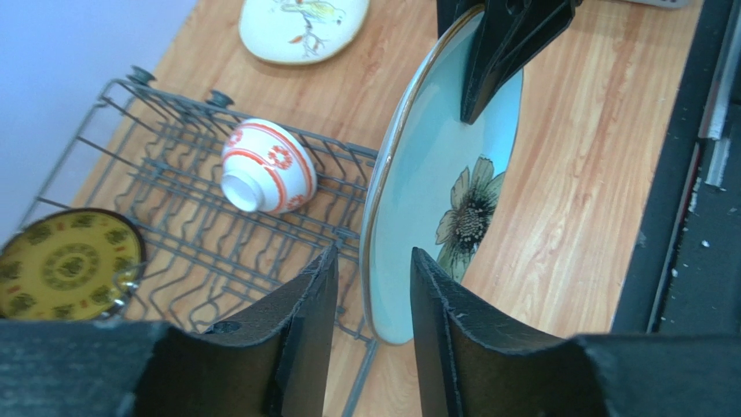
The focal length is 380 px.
Would the centre of the photo get closer to the yellow-and-dark patterned plate at (78, 251) if the yellow-and-dark patterned plate at (78, 251) were nudged slightly leftward? -> no
If only the left half of the picture were blacked out, would the dish rack at (224, 252) be mostly blacked out too? -> yes
If this photo were rotated 90 degrees counterclockwise, would the yellow-and-dark patterned plate at (78, 251) end up nearer the top or bottom? -> bottom
